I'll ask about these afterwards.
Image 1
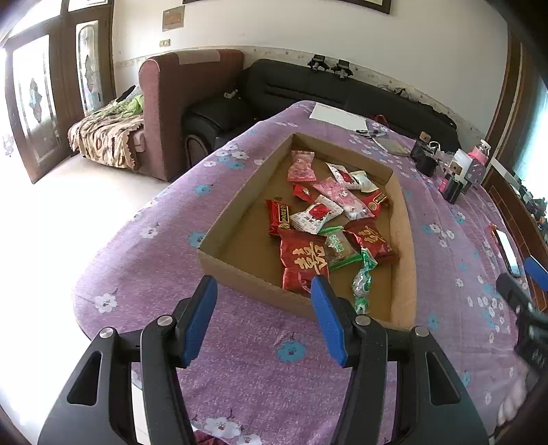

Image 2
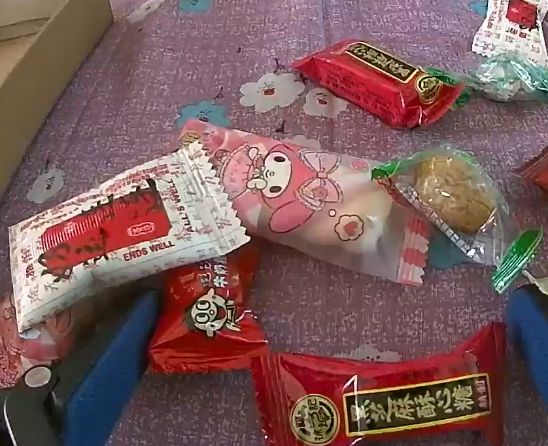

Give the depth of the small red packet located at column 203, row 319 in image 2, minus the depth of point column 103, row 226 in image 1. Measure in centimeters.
-97.3 cm.
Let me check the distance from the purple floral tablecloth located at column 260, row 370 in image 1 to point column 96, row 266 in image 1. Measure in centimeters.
19.0 cm.
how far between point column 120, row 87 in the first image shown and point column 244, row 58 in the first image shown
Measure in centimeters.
199.1 cm.
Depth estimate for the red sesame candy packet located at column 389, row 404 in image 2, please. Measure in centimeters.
8.6 cm.
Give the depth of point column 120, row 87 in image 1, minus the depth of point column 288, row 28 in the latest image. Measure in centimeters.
182.7 cm.
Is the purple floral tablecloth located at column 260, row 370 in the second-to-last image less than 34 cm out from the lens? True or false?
True.
